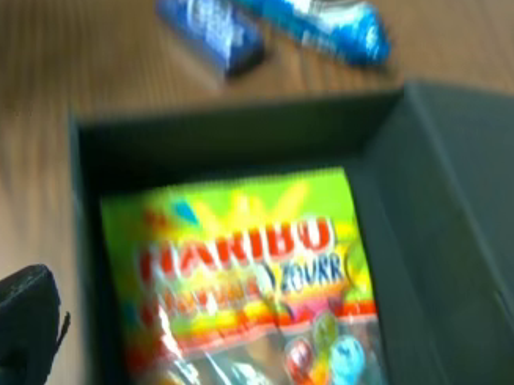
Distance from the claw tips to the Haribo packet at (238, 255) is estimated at 7 inches.
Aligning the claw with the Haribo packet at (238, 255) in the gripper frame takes 1 inch to the left and 4 inches down.
